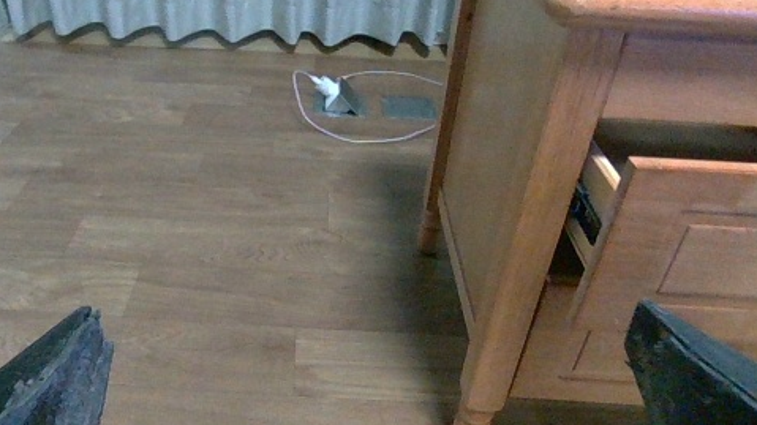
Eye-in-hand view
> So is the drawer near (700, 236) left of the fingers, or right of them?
right
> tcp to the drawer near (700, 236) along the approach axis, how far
0.271m
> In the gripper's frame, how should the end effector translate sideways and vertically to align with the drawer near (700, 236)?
0.258m to the right and 0.158m down
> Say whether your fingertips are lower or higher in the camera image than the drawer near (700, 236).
lower
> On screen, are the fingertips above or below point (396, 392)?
above
